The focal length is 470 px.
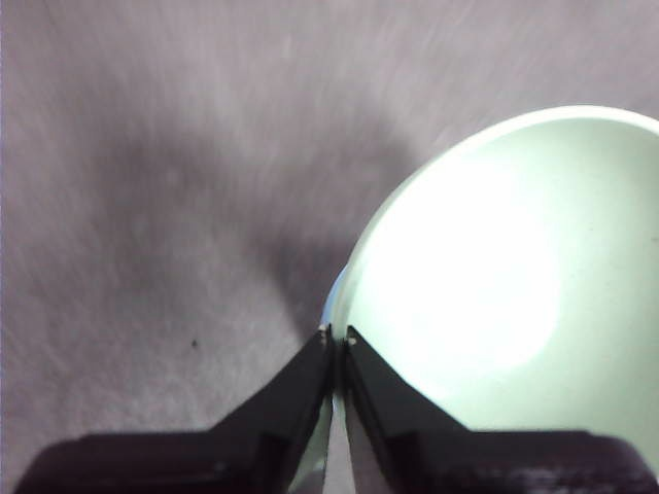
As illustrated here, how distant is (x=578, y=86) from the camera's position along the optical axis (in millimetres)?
427

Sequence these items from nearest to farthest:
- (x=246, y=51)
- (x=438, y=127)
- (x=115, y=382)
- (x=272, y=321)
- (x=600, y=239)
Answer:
(x=600, y=239) < (x=115, y=382) < (x=272, y=321) < (x=246, y=51) < (x=438, y=127)

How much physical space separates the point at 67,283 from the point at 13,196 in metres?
0.065

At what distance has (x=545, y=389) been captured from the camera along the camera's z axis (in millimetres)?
180

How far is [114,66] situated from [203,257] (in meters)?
0.150

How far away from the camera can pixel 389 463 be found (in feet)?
0.236

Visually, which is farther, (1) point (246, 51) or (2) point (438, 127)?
(2) point (438, 127)

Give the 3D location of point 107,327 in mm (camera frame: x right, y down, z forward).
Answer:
(-135, 47, 276)

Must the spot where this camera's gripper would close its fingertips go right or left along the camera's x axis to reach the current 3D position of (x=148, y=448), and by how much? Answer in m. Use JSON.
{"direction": "left", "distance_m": 0.022}

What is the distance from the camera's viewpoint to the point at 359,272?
12.5 centimetres

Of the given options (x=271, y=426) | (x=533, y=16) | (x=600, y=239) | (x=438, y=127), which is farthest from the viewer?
(x=533, y=16)

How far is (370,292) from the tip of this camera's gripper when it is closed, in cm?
2.8

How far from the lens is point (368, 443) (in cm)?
8.8

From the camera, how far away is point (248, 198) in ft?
1.055

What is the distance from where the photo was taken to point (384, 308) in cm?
16.0

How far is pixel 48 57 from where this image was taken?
315mm

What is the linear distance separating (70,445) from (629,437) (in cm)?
18.2

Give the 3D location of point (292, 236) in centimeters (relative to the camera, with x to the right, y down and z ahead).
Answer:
(-3.0, -0.8, 32.2)

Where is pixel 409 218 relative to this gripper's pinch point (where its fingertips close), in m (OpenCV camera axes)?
(0.024, -0.037, 0.023)

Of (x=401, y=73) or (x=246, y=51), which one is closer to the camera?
(x=246, y=51)

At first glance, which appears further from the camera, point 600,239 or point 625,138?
point 600,239

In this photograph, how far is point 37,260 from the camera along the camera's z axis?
10.93 inches

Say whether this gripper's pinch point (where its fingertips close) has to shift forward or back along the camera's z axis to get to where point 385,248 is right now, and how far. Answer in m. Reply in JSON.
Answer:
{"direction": "forward", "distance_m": 0.022}

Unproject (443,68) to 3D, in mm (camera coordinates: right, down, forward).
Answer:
(90, -152, 397)

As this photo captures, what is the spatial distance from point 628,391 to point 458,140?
0.249 m

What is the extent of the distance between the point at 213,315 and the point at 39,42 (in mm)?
221

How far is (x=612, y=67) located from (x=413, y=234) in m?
0.409
